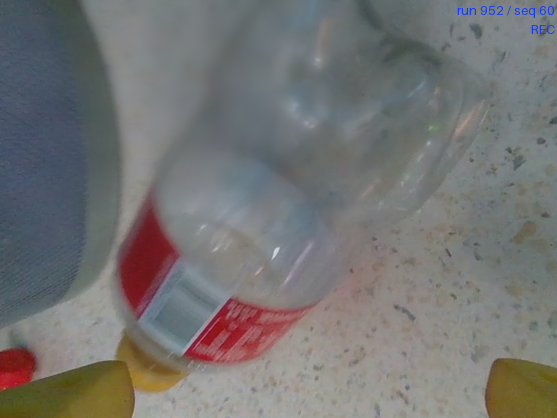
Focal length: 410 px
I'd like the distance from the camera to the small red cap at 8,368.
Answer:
12.0 inches.
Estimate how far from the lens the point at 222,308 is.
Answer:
4.1 inches.
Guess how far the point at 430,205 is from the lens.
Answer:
4.8 inches.
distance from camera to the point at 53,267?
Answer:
7.8 inches.
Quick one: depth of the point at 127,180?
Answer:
8.2 inches.
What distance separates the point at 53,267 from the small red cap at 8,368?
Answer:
6.5 inches.
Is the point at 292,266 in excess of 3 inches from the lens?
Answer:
Yes.
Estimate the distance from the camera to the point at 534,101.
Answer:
4.0 inches.
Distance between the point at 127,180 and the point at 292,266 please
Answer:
5.2 inches.
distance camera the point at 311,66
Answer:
4.2 inches.
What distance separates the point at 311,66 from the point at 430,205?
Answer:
2.1 inches.
